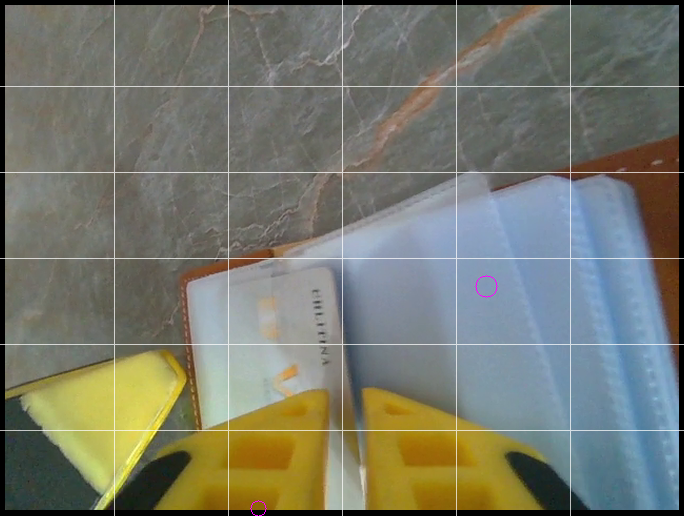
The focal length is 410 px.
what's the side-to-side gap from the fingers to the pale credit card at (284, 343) left 17 mm
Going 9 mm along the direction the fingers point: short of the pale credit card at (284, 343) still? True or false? true
